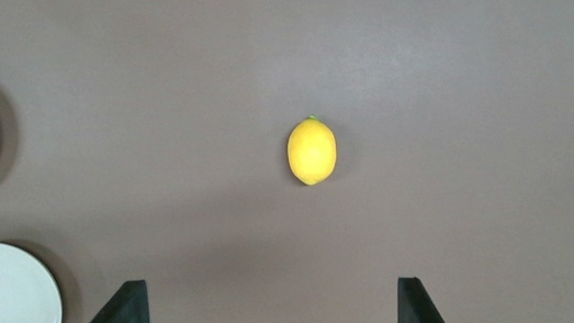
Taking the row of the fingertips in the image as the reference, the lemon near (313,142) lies above it.
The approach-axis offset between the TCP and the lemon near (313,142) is 39 centimetres.
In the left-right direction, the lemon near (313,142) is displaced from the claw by 3 centimetres to the right.
